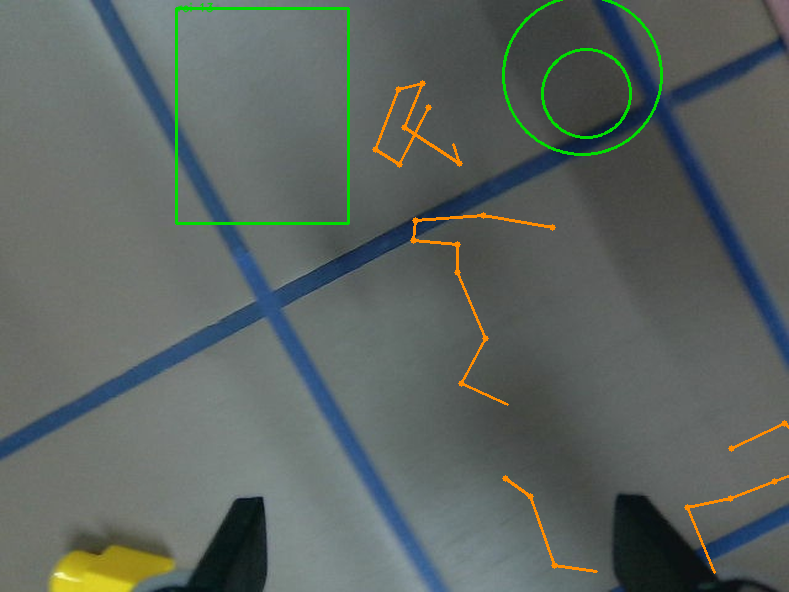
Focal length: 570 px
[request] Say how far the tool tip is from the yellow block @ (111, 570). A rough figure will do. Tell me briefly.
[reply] Around 240 mm, I'd say.
